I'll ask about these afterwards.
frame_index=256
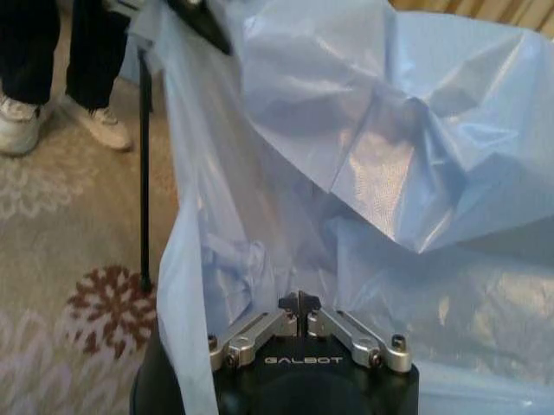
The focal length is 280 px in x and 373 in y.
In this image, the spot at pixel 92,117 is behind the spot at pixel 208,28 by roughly 78.7 cm.
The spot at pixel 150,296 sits 76.4 cm from the camera.
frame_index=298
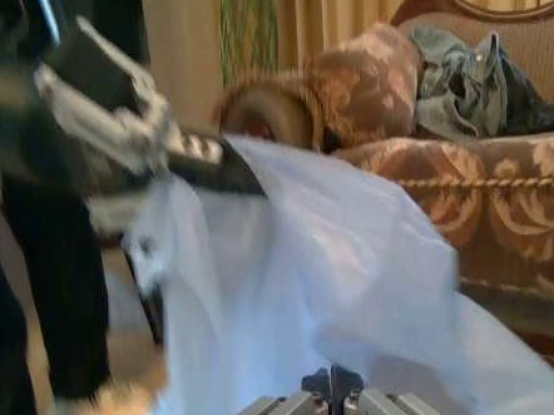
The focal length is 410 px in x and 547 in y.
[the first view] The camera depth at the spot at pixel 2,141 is 77.2 cm.
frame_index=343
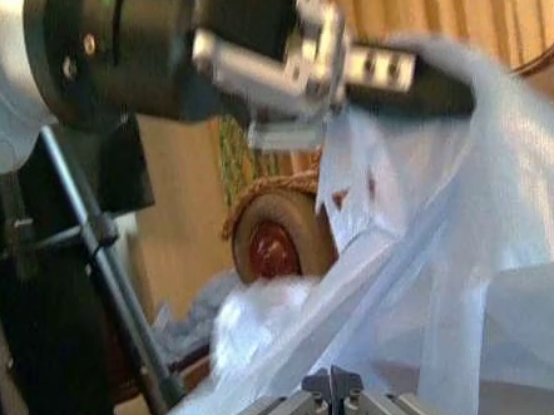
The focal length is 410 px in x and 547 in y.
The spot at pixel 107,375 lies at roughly 83.3 cm from the camera.
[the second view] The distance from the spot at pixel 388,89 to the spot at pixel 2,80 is 103.8 cm.
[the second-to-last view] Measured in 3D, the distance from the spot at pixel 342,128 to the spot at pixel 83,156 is 91.3 cm.
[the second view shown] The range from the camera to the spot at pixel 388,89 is 114.1 cm.
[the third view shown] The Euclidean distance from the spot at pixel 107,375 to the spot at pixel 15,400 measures 15.6 cm.
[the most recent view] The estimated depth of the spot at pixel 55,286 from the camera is 73.8 cm.
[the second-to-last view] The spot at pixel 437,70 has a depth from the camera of 144.5 cm.
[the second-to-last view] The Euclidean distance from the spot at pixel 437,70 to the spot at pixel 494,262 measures 80.4 cm.
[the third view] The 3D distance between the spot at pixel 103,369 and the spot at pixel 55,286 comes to 16.6 cm.
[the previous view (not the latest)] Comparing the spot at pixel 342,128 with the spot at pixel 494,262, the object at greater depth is the spot at pixel 342,128.
